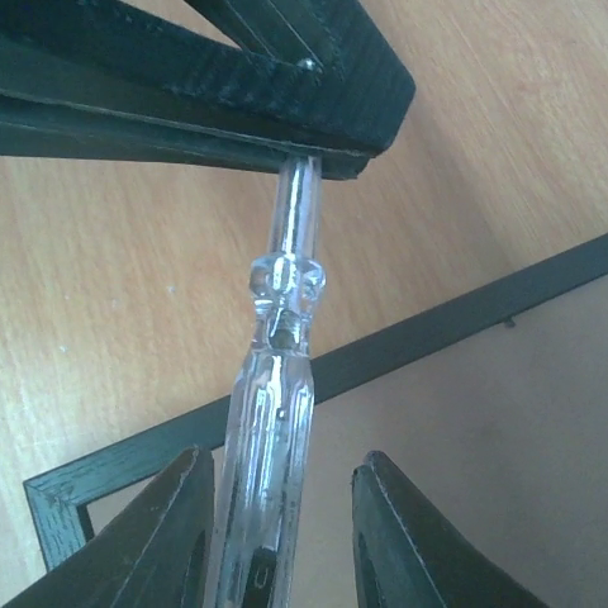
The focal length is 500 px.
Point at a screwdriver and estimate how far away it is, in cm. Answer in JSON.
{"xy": [253, 541], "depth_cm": 8.1}
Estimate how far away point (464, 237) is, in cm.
27.8
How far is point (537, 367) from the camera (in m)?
0.238
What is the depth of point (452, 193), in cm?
28.7
